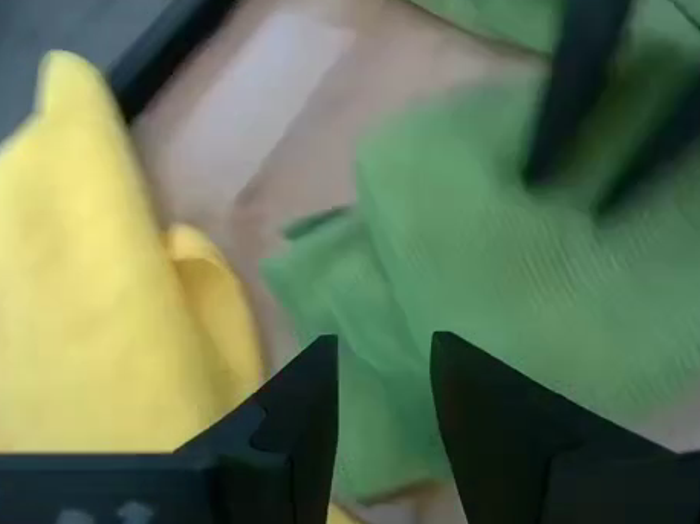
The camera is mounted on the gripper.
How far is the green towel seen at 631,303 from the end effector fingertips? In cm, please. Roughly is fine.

I'd put it at 6 centimetres.

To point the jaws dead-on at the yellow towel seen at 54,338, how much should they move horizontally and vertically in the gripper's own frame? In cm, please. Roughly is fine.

Go 11 centimetres left and 3 centimetres down.

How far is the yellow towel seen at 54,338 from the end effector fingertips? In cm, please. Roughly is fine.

I'd put it at 13 centimetres.

